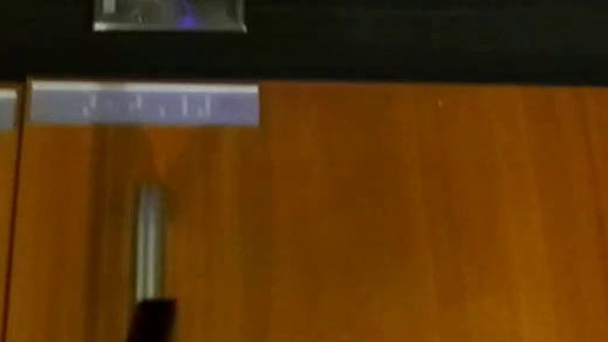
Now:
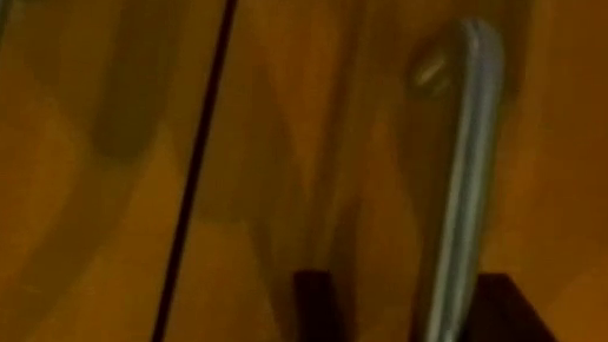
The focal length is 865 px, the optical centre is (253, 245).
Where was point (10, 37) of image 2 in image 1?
out of view
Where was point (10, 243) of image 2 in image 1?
out of view
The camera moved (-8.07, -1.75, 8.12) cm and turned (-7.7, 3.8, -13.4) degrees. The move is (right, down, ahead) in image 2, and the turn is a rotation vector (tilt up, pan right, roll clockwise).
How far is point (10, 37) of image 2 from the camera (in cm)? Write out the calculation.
Match in image 1: out of view, so can't triangulate
Depth by eye ≈ 17.8 cm
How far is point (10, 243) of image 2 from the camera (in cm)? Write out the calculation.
Match in image 1: out of view, so can't triangulate
Depth by eye ≈ 17.0 cm
